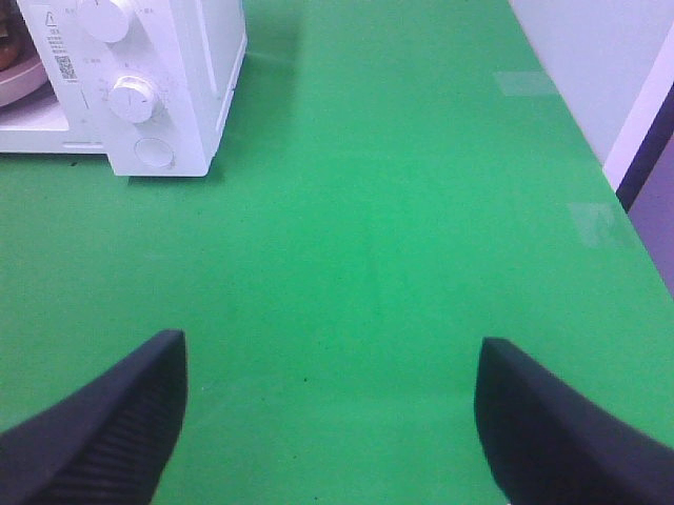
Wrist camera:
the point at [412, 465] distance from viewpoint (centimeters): 34.5
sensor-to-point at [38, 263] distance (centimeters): 46.4
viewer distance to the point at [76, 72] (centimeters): 44.0
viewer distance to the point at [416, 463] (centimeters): 34.6
